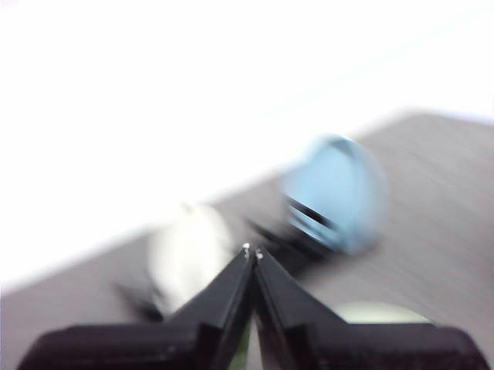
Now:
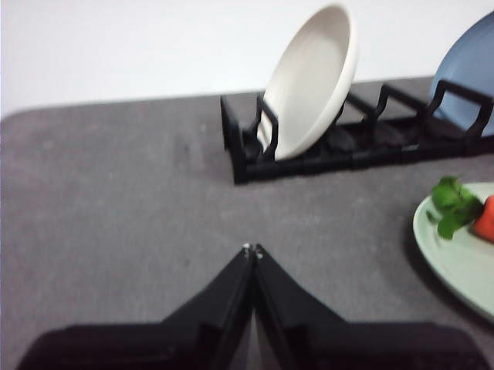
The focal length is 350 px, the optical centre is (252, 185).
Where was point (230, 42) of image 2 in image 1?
[103, 193]
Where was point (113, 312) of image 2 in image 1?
out of view
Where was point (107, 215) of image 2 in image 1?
out of view
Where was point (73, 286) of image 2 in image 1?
out of view
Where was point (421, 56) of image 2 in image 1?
[271, 144]
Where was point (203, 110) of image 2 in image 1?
[97, 270]
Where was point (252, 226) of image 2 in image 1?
out of view
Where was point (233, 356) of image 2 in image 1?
on the gripper
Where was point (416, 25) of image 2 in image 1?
[257, 124]
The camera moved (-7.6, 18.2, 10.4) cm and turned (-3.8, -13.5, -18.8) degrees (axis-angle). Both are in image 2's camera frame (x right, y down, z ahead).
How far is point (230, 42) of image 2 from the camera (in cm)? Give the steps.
Match in image 1: (103, 193)
Lens distortion: small
With the camera's turn undone = (103, 193) rotated by (3.8, 13.5, 18.8) degrees = (200, 138)
Parallax in y = 138 − 42 = 96 px
Pixels from centre = 138 − 185 = -47 px
Depth = (focal length × move down − pixels from centre × move ahead) ÷ parallax = (350 × 18.2 − (-47) × 10.4) ÷ 96 = (6370 − (-488.8)) ÷ 96 = 6858.8 ÷ 96 = 71.4 cm
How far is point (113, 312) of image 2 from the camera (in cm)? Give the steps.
Match in image 1: out of view, so can't triangulate
Estimated depth ≈ 26.8 cm
